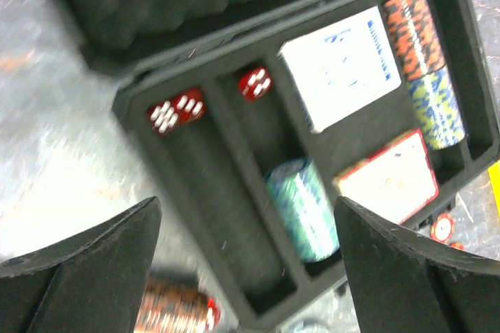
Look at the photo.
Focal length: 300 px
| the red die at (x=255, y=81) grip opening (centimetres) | 2.3 |
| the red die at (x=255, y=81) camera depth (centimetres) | 21.5 |
